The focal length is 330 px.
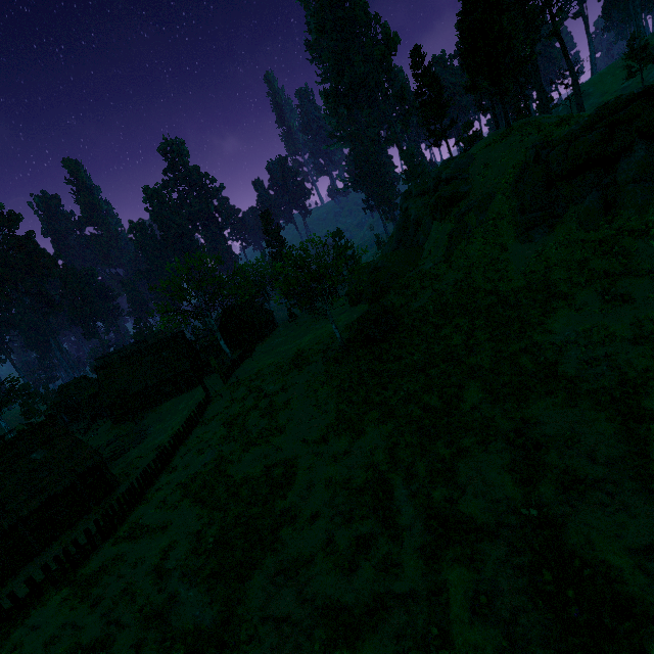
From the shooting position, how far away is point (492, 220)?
2730 centimetres

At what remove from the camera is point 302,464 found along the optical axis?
18609 millimetres

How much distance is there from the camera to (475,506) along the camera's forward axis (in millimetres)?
11062

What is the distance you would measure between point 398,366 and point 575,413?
1064 cm

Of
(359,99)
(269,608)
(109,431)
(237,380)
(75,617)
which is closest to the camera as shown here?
(269,608)

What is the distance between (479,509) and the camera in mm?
10906

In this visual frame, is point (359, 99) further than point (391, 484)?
Yes

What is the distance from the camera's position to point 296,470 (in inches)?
719

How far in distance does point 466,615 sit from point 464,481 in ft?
13.9

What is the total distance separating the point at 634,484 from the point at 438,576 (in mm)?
6249

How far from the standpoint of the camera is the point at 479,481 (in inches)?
464

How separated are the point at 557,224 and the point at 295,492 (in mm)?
23546

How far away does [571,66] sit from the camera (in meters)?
44.0

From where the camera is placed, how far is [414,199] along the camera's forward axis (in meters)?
50.4

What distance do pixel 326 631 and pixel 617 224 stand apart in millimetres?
22945

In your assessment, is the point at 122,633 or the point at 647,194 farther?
the point at 647,194

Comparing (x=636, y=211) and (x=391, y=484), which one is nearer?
(x=391, y=484)

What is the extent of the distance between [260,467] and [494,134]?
3855 centimetres

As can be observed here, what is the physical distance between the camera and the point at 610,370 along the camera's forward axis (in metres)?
12.9

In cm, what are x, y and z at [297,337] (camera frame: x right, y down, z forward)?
(-454, 167, 5100)

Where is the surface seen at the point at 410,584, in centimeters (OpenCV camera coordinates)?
(252, 778, 990)

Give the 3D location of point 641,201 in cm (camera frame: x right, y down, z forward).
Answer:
(1638, -653, 1705)

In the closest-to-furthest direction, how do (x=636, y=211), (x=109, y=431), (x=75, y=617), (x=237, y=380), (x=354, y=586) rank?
(x=354, y=586), (x=75, y=617), (x=636, y=211), (x=237, y=380), (x=109, y=431)
